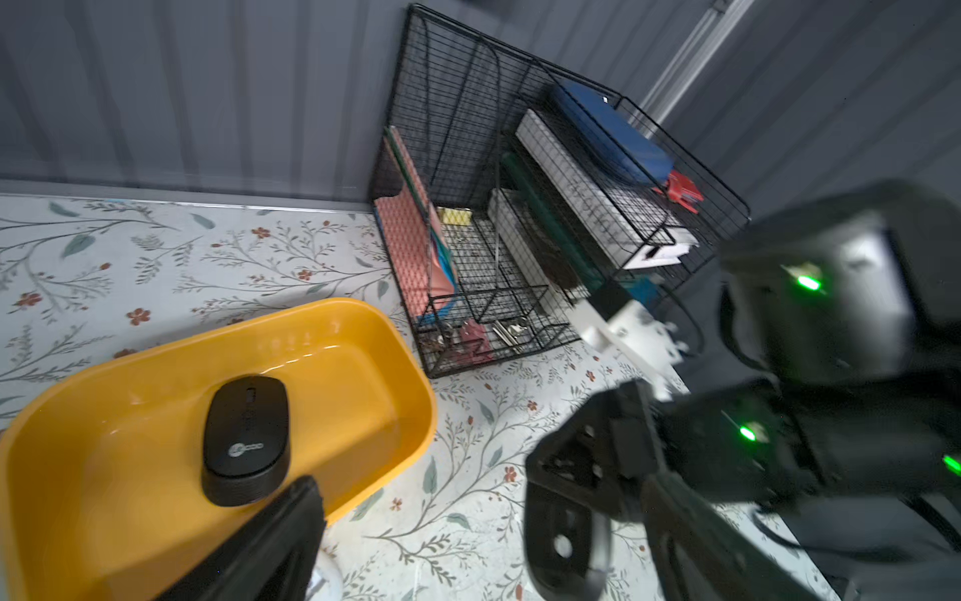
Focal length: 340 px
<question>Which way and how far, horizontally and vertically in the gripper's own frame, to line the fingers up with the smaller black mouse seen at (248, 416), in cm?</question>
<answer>left 18.5 cm and down 11.1 cm</answer>
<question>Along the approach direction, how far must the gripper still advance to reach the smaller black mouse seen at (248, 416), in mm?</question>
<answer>139 mm</answer>
